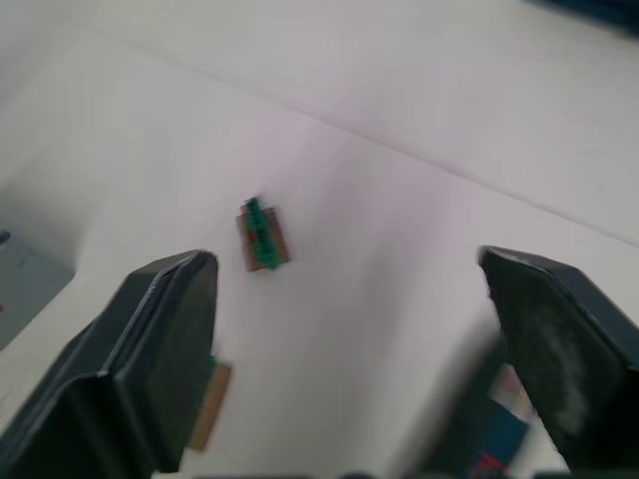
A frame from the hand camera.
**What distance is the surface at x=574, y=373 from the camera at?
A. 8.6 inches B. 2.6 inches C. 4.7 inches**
B

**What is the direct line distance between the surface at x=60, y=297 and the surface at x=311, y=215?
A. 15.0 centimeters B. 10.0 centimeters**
A

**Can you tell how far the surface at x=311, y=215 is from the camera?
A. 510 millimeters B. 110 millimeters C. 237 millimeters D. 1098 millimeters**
C

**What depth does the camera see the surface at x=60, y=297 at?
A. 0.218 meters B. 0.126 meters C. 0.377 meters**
A

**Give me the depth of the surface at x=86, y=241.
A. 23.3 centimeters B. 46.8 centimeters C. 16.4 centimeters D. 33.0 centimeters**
A

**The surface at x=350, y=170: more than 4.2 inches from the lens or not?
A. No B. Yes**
B

